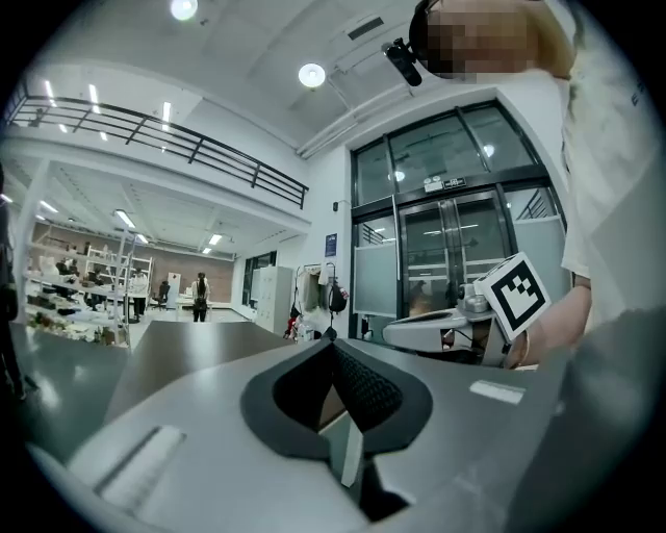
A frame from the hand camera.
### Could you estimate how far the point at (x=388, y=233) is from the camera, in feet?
The camera sees the point at (x=388, y=233) at a depth of 9.1 feet.

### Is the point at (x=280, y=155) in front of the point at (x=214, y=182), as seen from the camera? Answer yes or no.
No

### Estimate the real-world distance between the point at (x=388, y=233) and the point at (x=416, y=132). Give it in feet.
A string stretched from the point at (x=388, y=233) to the point at (x=416, y=132) would measure 8.3 feet.

